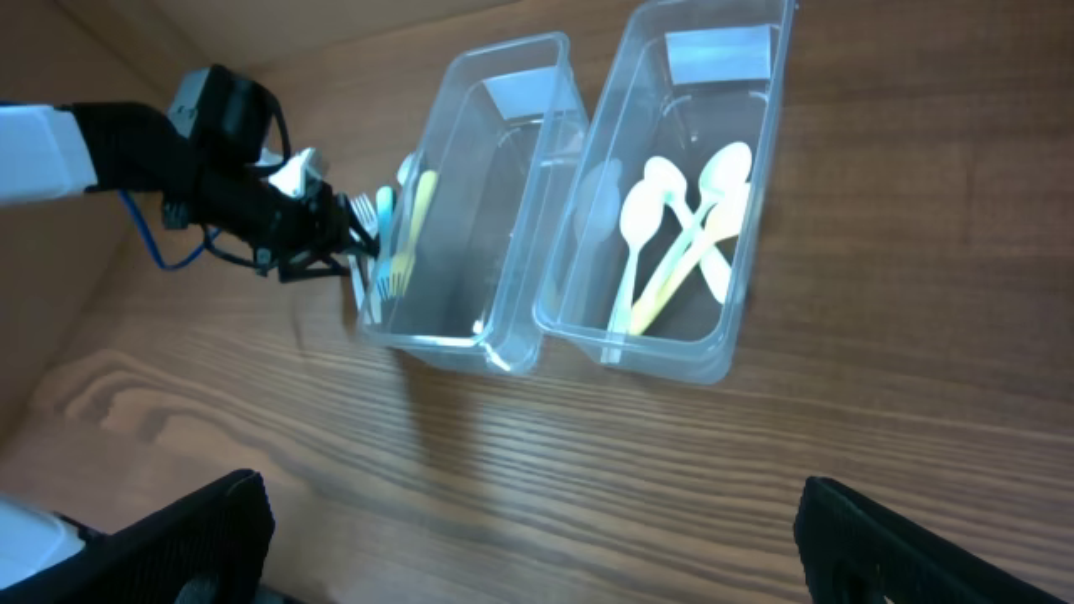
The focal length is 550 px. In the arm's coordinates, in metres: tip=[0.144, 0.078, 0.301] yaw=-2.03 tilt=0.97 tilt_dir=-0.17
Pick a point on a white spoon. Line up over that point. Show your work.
White spoon: at (643, 203)
Spot straight below the gripper: (712, 562)
Offset right in the image ≈ -0.018 m
Offset up in the image ≈ 0.285 m
Image right, in the arm's axes = (cos(yaw), sin(yaw)) = (cos(-2.03), sin(-2.03)) = (-0.443, -0.896)
Image up, in the arm's axes = (-sin(yaw), cos(yaw)) = (0.896, -0.443)
Move = offset right × image right + offset up × image up = -0.018 × (-0.443, -0.896) + 0.285 × (0.896, -0.443) = (0.263, -0.110) m
Target = tip + move = (0.144, 0.078) + (0.263, -0.110) = (0.407, -0.032) m
Length of the move = √(0.263² + (-0.110)²) = 0.285 m
Already lined up (within 0.02 m)? 0.285 ≥ 0.02, so no
